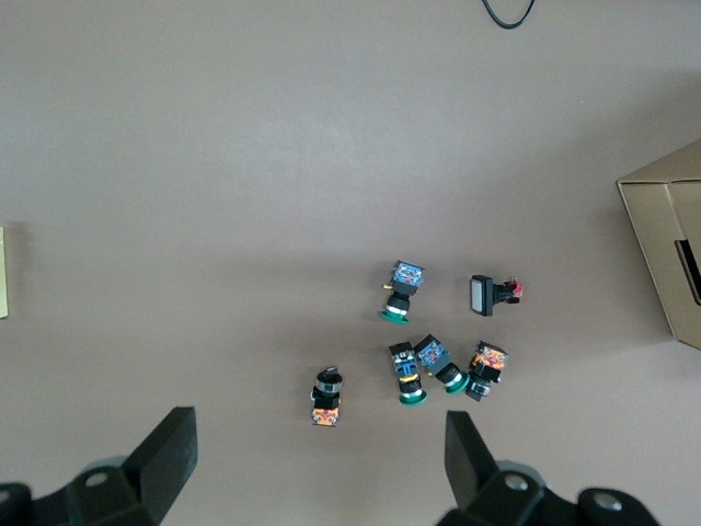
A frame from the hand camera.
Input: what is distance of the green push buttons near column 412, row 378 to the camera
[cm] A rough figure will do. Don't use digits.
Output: Fifty-five centimetres.
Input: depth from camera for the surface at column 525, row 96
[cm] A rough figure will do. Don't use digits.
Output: Fifty-three centimetres.
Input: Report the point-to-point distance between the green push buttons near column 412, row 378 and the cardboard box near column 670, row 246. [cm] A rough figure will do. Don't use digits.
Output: Thirty-five centimetres.
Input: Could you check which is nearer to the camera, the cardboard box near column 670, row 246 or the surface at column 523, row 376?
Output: The cardboard box near column 670, row 246.
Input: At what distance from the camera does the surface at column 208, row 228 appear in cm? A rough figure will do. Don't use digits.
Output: Fifty-five centimetres.
